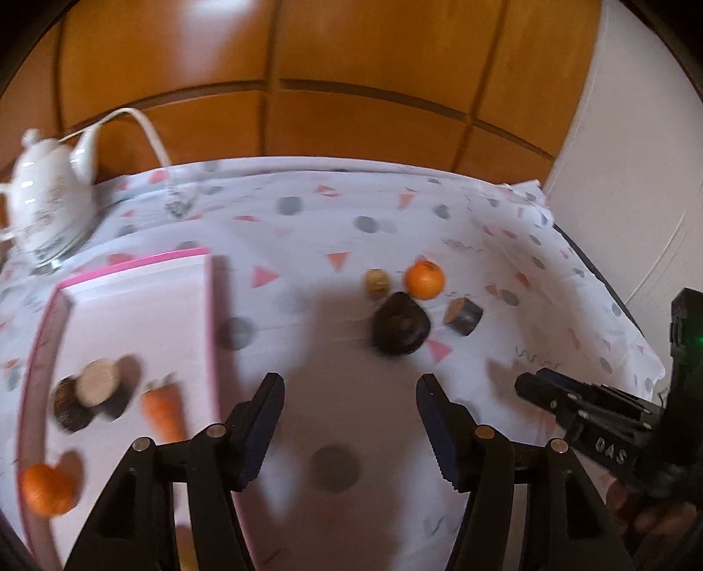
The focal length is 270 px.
> If the hand sits mid-frame, which side of it, left or right, has less room to spare because of the pink tray seen at (131,316)?
A. left
B. right
A. left
> If this photo were printed across a two-page spread, which page would the carrot be on, right or left?
A. left
B. right
A. left
> If this photo were flipped horizontally, which side of the carrot would the dark avocado-like fruit seen at (399,324) appear on, right or left?
A. right
B. left
B. left
> If a depth image from this camera shows near things brighter, would the carrot appear darker than the small yellow-brown fruit seen at (377,281)?
A. yes
B. no
B. no
> If a ripple spread out evenly in all directions from the camera, which object would it pass second, the small yellow-brown fruit seen at (377,281) or the carrot?
A. the carrot
B. the small yellow-brown fruit
B. the small yellow-brown fruit
